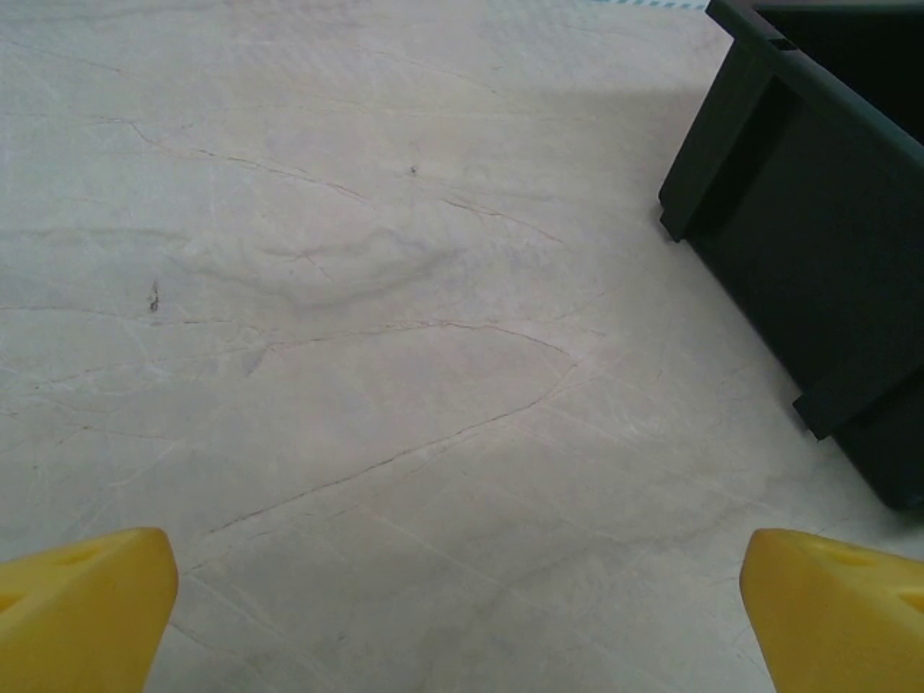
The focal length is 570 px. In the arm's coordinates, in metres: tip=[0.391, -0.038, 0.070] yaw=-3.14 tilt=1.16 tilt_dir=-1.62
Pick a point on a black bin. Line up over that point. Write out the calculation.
Black bin: at (794, 188)
Where the gripper would land: (429, 640)
Gap right in the image ≈ 0.106 m
Gap up in the image ≈ 0.119 m
Image right, in the arm's axes = (cos(yaw), sin(yaw)) = (cos(-3.14), sin(-3.14)) = (-1.000, -0.002)
Image up, in the arm's axes = (-sin(yaw), cos(yaw)) = (0.002, -1.000)
Move = gap right × image right + gap up × image up = 0.106 × (-1.000, -0.002) + 0.119 × (0.002, -1.000) = (-0.106, -0.119) m
Goal = tip + move = (0.391, -0.038) + (-0.106, -0.119) = (0.285, -0.157) m
Length of the move = √((-0.106)² + (-0.119)²) = 0.159 m
Lined up already (within 0.02 m)? 0.159 ≥ 0.02, so no
